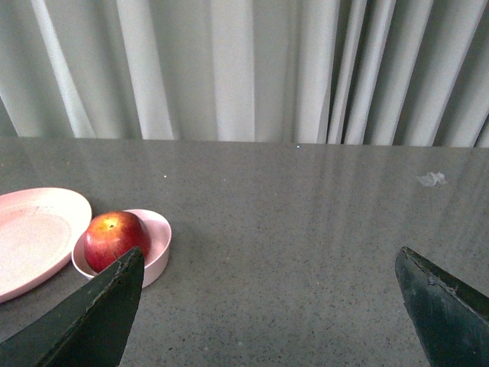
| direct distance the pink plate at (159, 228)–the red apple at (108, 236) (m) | 0.083 |
